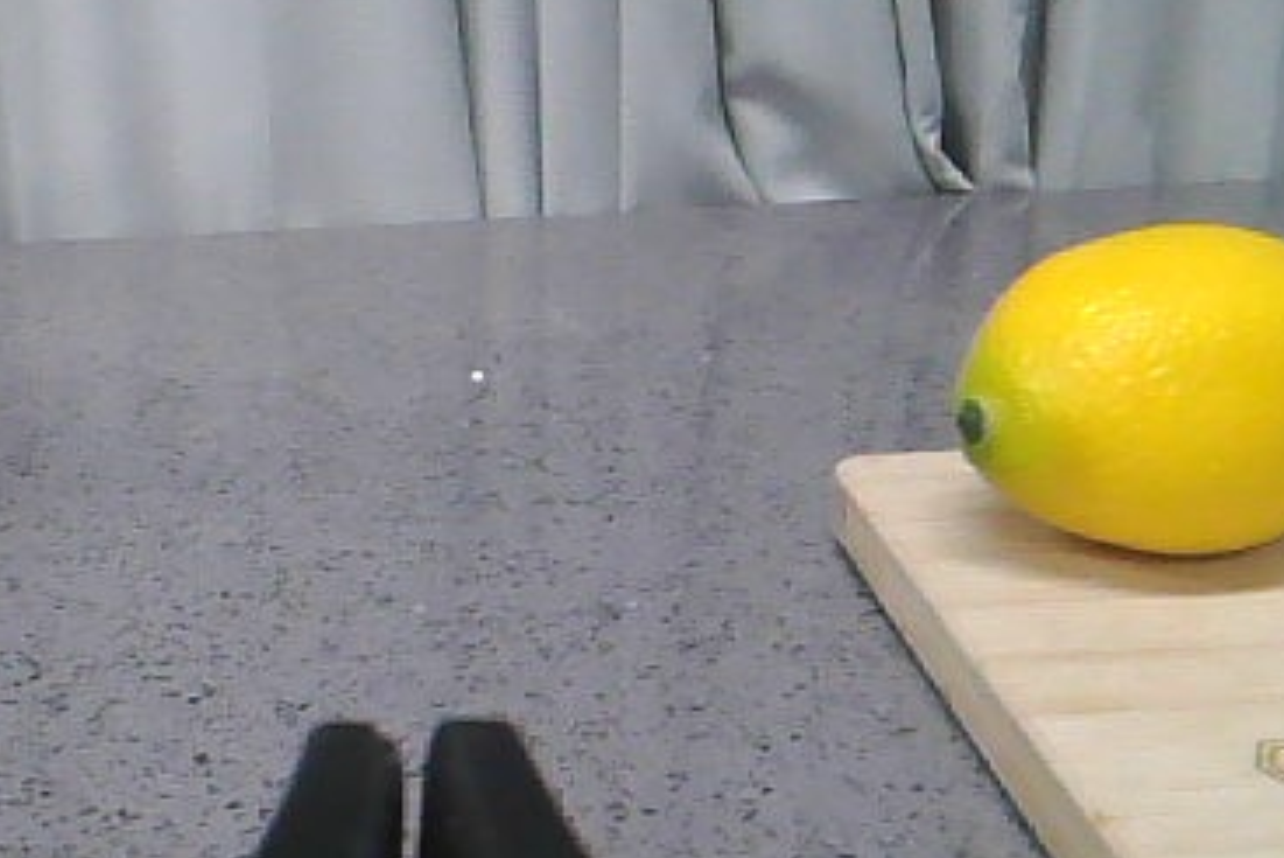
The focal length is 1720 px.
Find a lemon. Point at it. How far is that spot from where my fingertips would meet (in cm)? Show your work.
Where the fingertips would meet: pixel (408, 844), depth ≈ 11.6 cm
Lemon: pixel (1177, 390), depth ≈ 31.4 cm
Forward = object depth − fingertip depth = 31.4 − 11.6 = 19.8 cm
Right of the fingertips ≈ 13.8 cm
Down from the fingertips ≈ -2.6 cm
Total distance = √(forward² + right² + down²) = √(19.8² + 13.8² + (-2.6)²) = 24.3 cm
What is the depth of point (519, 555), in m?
0.404
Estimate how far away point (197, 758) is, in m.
0.324
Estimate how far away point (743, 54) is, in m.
0.714
